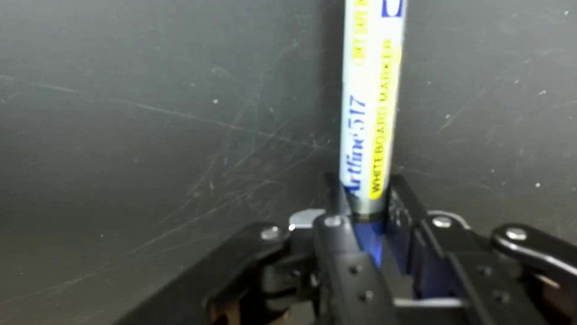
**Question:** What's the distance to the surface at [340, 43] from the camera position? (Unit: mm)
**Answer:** In camera coordinates, the surface at [340, 43] has a depth of 157 mm.

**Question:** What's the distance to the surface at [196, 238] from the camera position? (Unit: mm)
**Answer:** In camera coordinates, the surface at [196, 238] has a depth of 182 mm.

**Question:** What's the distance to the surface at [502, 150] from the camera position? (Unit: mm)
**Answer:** In camera coordinates, the surface at [502, 150] has a depth of 178 mm.

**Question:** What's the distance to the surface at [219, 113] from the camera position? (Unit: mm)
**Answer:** In camera coordinates, the surface at [219, 113] has a depth of 163 mm.

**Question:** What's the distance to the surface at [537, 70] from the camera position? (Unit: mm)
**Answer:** In camera coordinates, the surface at [537, 70] has a depth of 167 mm.

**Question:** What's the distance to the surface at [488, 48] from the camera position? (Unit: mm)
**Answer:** In camera coordinates, the surface at [488, 48] has a depth of 162 mm.

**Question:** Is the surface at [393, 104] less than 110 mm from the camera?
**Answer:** No

